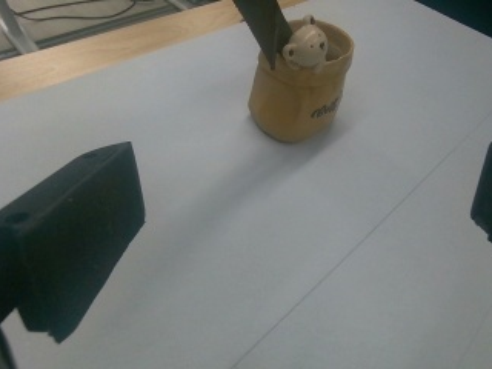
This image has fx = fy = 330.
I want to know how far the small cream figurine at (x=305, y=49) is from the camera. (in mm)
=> 225mm
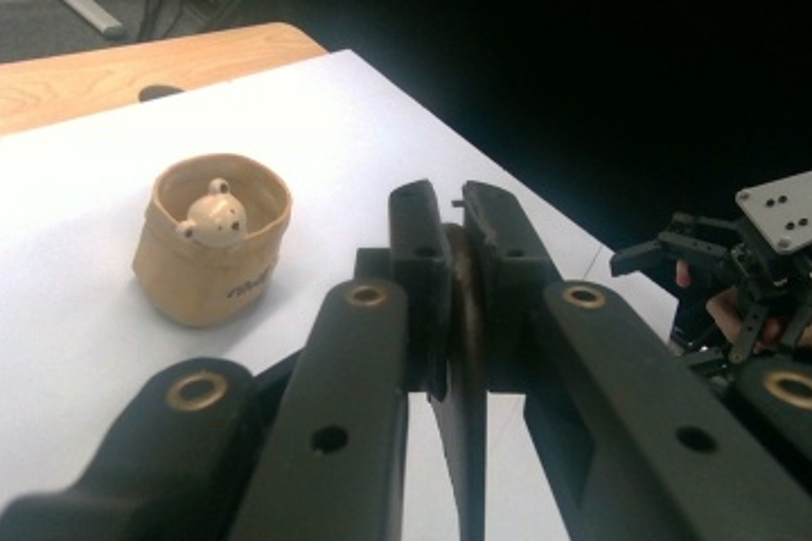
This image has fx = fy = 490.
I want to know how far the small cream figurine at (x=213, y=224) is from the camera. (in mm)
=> 237mm
